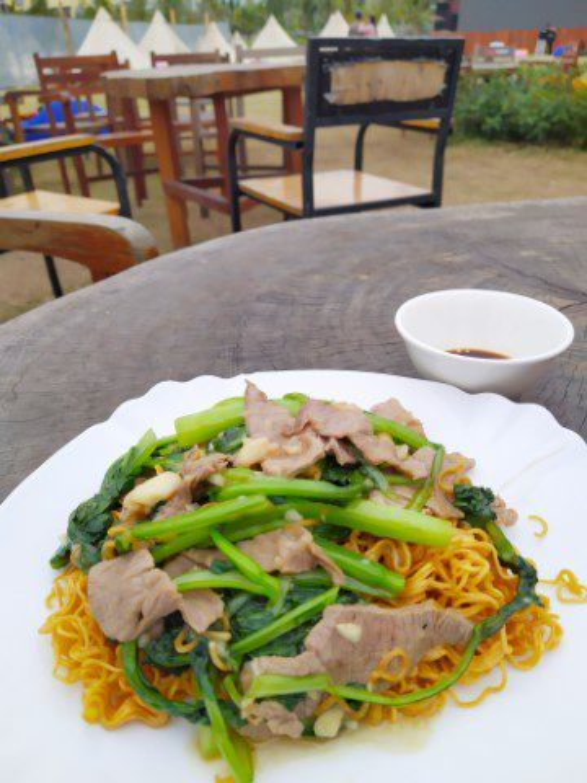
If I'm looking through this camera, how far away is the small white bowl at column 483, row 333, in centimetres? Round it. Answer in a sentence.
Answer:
The range from the camera to the small white bowl at column 483, row 333 is 49 centimetres.
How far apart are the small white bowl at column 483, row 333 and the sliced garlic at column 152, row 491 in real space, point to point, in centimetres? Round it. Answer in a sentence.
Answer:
In the real scene, the small white bowl at column 483, row 333 and the sliced garlic at column 152, row 491 are separated by 22 centimetres, point to point.
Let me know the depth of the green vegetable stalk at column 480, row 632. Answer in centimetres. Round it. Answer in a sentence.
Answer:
The camera sees the green vegetable stalk at column 480, row 632 at a depth of 34 centimetres.
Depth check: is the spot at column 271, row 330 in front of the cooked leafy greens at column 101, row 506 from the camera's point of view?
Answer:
Nope.
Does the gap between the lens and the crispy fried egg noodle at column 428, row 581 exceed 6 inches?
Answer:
Yep.
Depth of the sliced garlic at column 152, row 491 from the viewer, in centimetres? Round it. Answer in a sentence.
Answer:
The estimated depth of the sliced garlic at column 152, row 491 from the camera is 35 centimetres.
